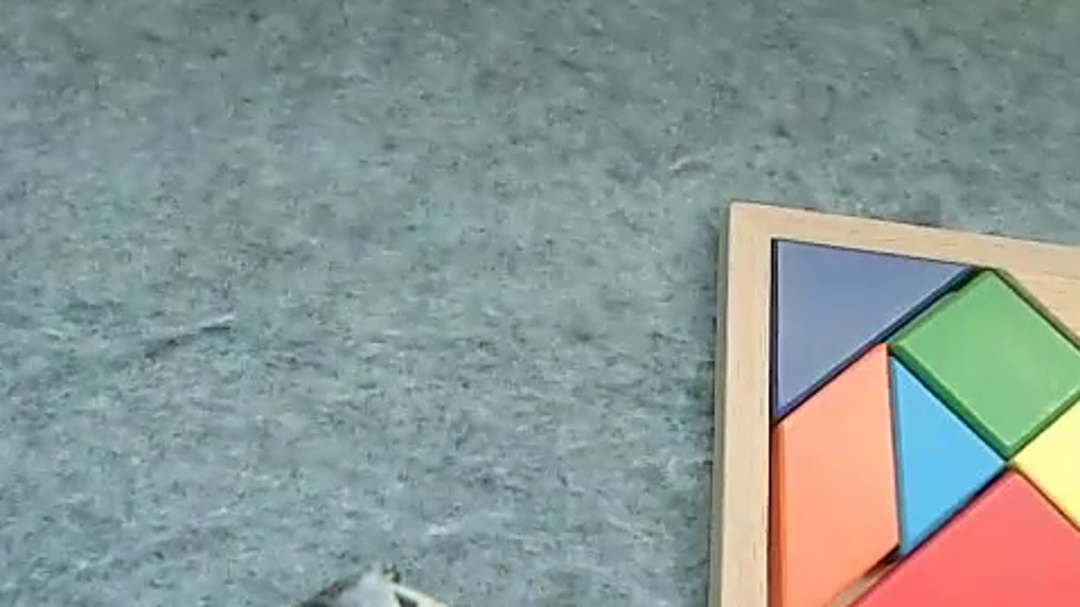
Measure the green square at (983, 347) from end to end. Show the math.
Real size ≈ 3.6 cm
Edge pixels: (937, 303), (1056, 417)
Size in pixels = √((1056 - 937)² + (417 - 303)²) = 165 px
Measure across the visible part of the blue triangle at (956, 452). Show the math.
Real size ≈ 2.2 cm
Edge pixels: (897, 456), (994, 451)
Size in pixels = √((994 - 897)² + (456 - 451)²) = 97 px
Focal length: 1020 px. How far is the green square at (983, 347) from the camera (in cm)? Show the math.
Distance = focal length × real size / size in pixels = 1020 × 3.6 / 165 = 22.3 cm
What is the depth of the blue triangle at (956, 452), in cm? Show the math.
Distance = focal length × real size / size in pixels = 1020 × 2.2 / 97 = 23.1 cm
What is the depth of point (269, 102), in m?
0.263
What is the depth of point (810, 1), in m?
0.287
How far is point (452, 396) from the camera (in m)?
0.233
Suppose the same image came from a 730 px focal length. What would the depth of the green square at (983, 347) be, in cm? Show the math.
Distance = focal length × real size / size in pixels = 730 × 3.6 / 165 = 15.9 cm
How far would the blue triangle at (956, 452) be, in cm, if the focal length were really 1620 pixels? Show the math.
Distance = focal length × real size / size in pixels = 1620 × 2.2 / 97 = 36.7 cm
